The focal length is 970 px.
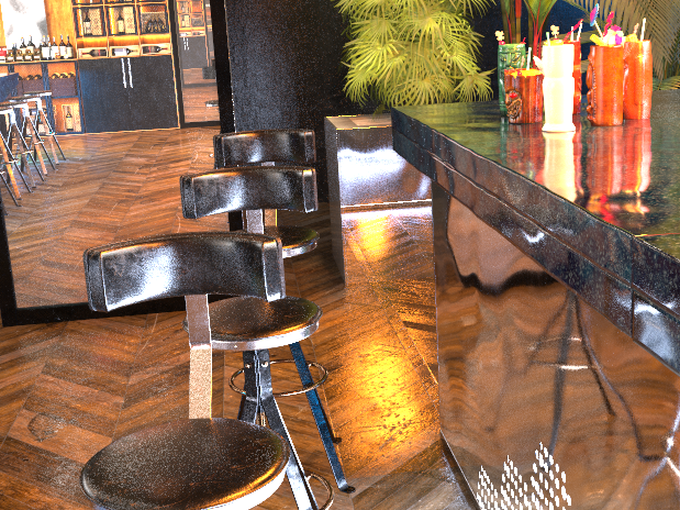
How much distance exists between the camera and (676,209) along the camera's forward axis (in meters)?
1.41

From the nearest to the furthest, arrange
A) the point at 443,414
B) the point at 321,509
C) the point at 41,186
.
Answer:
the point at 321,509 → the point at 443,414 → the point at 41,186

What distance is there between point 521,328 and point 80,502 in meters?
1.65

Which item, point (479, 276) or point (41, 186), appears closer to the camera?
point (479, 276)

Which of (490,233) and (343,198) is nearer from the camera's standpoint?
(490,233)

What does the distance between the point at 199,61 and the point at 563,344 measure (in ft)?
11.0

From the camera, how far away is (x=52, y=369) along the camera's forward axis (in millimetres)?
4393

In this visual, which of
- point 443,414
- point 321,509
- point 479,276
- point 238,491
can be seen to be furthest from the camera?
point 443,414

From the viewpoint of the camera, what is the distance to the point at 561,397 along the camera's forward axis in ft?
6.53

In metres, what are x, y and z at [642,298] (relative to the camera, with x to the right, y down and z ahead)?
(0.39, 0.06, 1.24)

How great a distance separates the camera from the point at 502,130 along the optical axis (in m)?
2.43

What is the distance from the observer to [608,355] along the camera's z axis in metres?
1.70

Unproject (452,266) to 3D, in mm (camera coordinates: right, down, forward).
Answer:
(345, 35, 2986)

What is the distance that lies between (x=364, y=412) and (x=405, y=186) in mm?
1961

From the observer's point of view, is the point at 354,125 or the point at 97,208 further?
the point at 354,125

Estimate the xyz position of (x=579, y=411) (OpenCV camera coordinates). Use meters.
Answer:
(0.47, 0.31, 1.89)

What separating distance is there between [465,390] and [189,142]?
2532 millimetres

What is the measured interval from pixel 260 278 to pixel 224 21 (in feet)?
11.3

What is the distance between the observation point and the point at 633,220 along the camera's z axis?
4.42 feet

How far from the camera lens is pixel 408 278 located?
18.0 feet

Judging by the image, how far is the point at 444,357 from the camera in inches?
127

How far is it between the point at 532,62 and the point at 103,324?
277 centimetres

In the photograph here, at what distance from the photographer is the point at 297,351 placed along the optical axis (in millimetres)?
3111
